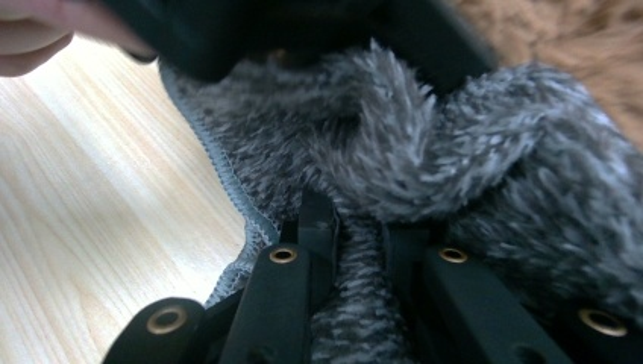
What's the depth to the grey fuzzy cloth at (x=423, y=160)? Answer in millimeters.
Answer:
approx. 70 millimeters
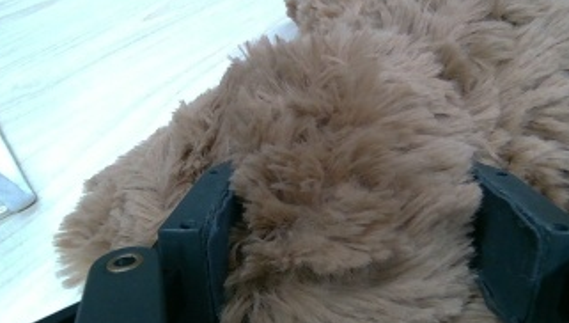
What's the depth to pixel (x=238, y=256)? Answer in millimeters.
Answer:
approx. 84 millimeters
